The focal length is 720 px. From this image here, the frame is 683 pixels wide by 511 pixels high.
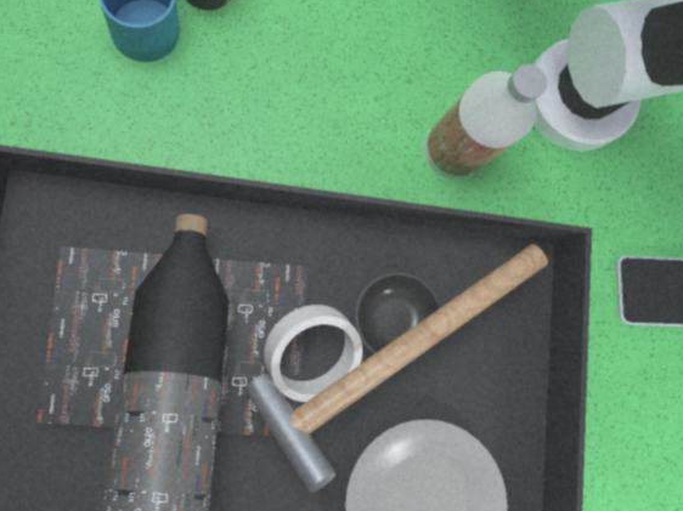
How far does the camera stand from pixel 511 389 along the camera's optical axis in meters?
0.781

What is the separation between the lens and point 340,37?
31.87 inches

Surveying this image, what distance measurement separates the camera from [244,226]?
757 millimetres

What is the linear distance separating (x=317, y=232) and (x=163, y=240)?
0.162 m

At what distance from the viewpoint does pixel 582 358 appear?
2.371 feet

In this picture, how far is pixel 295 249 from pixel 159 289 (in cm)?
17.5

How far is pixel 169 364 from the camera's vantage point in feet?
2.006

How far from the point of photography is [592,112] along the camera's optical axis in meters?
0.786

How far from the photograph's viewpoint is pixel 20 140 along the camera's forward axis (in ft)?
2.403

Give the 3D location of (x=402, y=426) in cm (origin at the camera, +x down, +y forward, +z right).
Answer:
(17.2, 73.6, 6.1)

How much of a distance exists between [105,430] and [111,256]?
17.0cm

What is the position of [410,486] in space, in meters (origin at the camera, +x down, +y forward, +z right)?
(0.233, 0.744, 0.069)

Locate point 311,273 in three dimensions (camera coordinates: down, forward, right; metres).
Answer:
(0.019, 0.762, -0.032)

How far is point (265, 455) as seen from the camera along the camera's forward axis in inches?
28.65

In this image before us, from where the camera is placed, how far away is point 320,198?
713mm

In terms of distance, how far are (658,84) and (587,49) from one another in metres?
0.074
